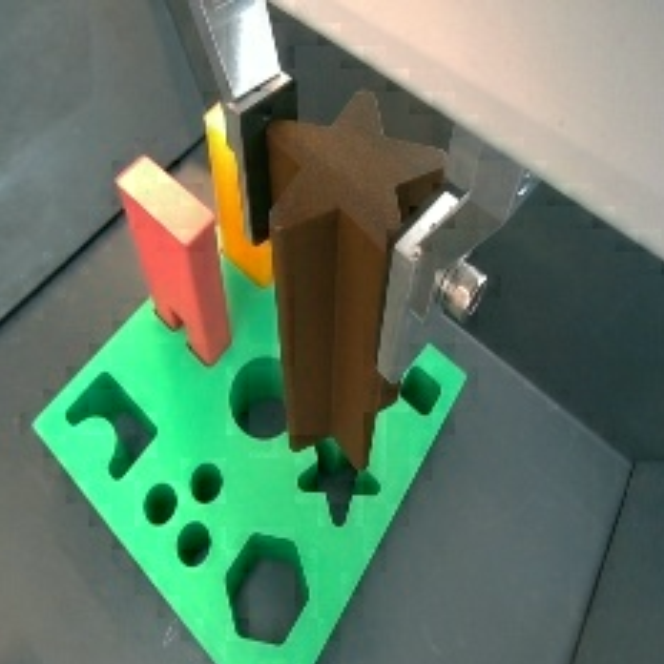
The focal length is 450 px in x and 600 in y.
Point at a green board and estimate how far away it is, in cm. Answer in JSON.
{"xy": [161, 453], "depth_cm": 31.1}
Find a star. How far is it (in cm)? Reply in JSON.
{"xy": [342, 193], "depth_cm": 13.1}
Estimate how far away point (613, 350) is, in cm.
34.5
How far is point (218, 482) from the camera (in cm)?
32.3
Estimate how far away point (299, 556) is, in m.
0.289
